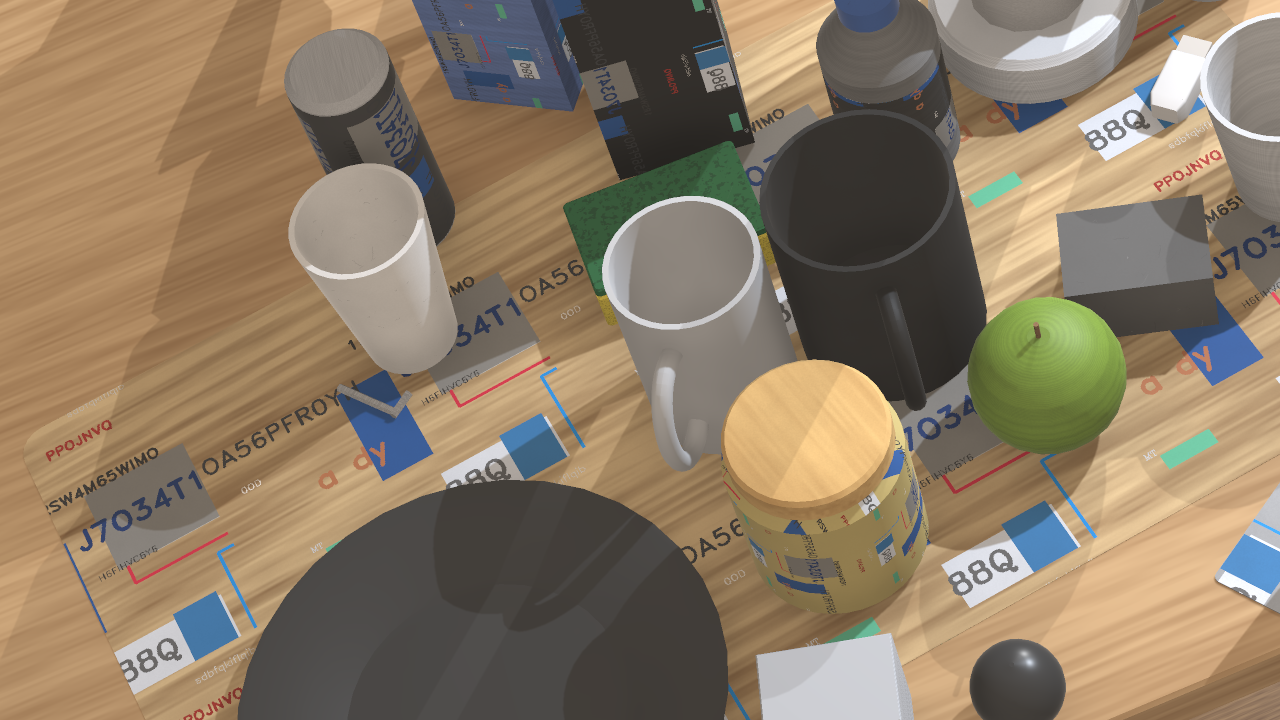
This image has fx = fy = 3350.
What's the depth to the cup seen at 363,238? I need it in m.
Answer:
1.67
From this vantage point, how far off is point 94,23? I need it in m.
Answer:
1.86
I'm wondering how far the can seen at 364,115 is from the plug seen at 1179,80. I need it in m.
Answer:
0.40
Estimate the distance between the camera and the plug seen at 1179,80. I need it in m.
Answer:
1.66
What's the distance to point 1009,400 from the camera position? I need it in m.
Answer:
1.54
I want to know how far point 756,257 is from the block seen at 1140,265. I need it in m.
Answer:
0.19
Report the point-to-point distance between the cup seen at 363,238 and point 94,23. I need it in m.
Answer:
0.28
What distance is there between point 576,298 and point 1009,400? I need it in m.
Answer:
0.26
